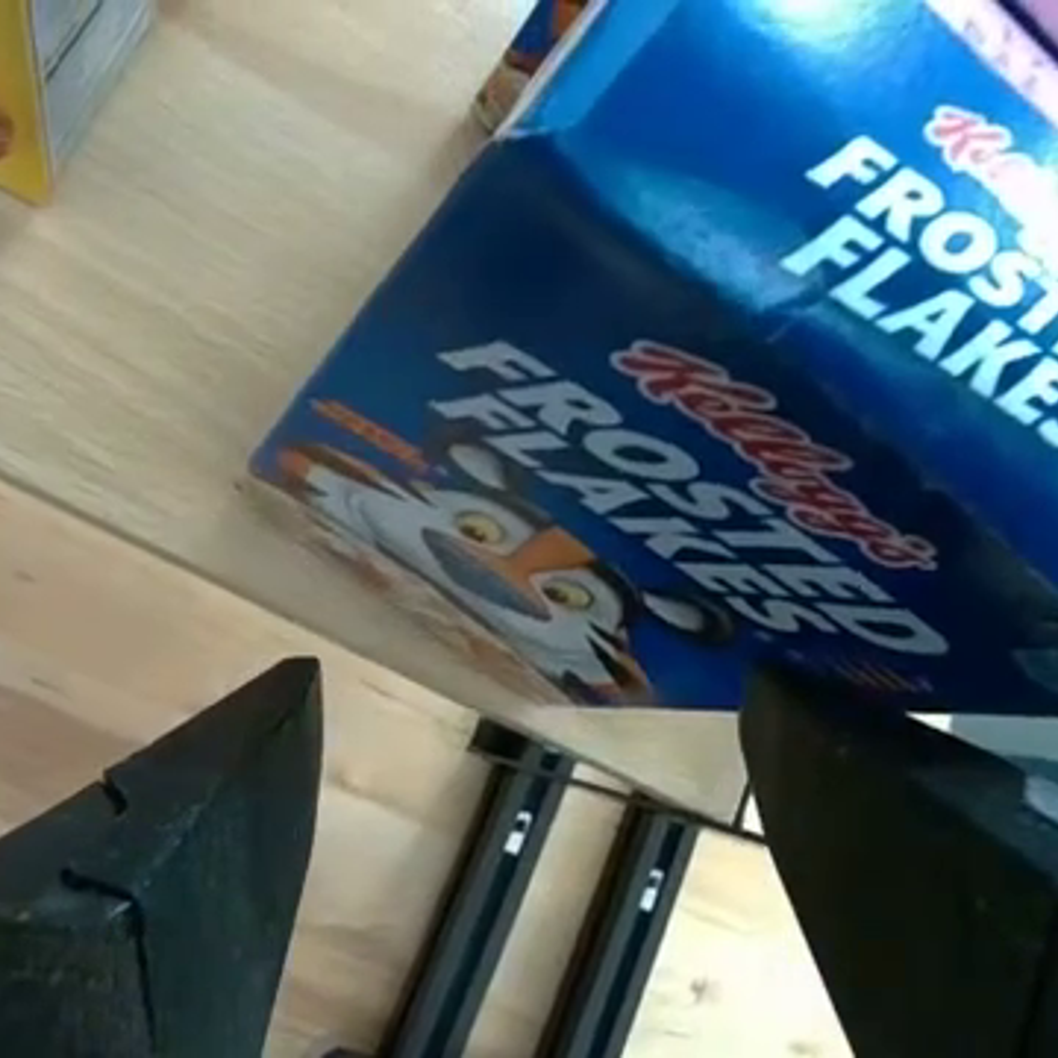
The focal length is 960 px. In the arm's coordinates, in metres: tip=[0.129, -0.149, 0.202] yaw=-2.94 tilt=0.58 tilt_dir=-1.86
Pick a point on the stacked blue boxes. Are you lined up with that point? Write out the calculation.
Stacked blue boxes: at (821, 383)
Spot straight below the gripper: (390, 681)
Error right in the image ≈ -0.004 m
Error up in the image ≈ 0.020 m
Image right, in the arm's axes = (cos(yaw), sin(yaw)) = (cos(-2.94), sin(-2.94)) = (-0.980, -0.200)
Image up, in the arm's axes = (-sin(yaw), cos(yaw)) = (0.200, -0.980)
Move = error right * image right + error up * image up = -0.004 * (-0.980, -0.200) + 0.020 * (0.200, -0.980) = (0.008, -0.019) m
New position = tip + move = (0.129, -0.149) + (0.008, -0.019) = (0.137, -0.168) m
Length of the move = sqrt(0.008^2 + (-0.019)^2) = 0.021 m
Lined up (within 0.02 m)? 0.021 >= 0.02, so no
